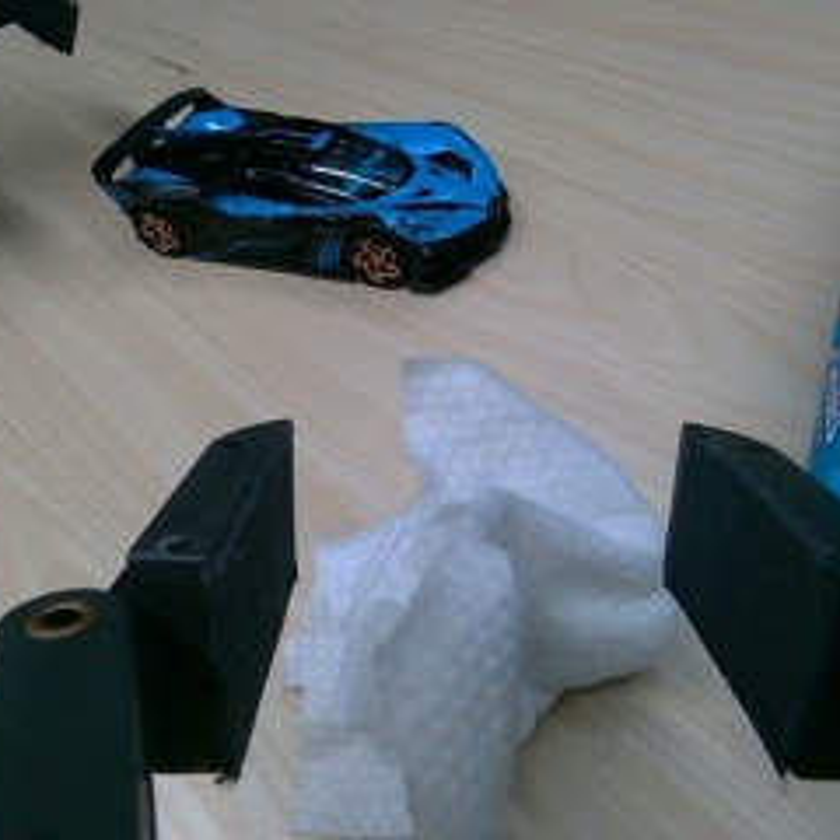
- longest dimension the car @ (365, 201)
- roughly 155 mm
